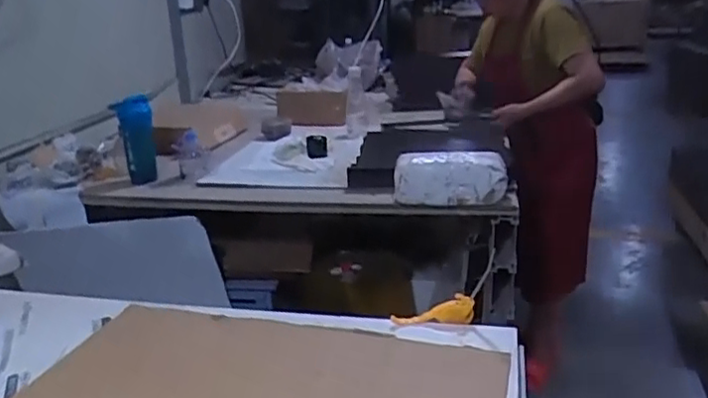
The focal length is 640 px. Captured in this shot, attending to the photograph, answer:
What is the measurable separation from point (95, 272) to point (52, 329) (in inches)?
28.18

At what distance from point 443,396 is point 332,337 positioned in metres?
0.200

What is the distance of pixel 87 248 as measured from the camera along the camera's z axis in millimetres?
1713

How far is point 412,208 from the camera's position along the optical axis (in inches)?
60.63

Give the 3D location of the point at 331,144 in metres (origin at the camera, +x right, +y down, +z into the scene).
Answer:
(-0.072, -0.178, 2.064)

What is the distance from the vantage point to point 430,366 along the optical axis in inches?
36.21

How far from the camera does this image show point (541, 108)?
2.021 metres

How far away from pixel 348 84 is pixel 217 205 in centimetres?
78.2

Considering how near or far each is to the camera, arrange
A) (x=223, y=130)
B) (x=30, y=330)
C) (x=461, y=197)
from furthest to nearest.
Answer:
1. (x=223, y=130)
2. (x=461, y=197)
3. (x=30, y=330)

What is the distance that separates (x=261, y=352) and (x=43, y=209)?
999 mm

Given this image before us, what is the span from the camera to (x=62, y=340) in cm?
104.6

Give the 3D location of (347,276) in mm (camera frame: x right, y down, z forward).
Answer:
(-18, 218, 1788)

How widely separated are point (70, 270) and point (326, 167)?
30.06 inches

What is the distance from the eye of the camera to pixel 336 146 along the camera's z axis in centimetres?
206.2

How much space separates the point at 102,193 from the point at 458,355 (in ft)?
3.952

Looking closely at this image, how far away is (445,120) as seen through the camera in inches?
89.87

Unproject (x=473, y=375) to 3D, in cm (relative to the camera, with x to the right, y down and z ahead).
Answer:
(17.0, 25.3, 90.9)

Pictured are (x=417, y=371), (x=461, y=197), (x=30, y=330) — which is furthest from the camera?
(x=461, y=197)

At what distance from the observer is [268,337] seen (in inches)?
39.56

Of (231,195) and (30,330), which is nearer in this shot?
(30,330)

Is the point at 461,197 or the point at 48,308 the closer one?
the point at 48,308

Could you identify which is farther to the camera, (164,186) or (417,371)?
(164,186)

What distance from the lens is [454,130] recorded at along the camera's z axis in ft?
7.821
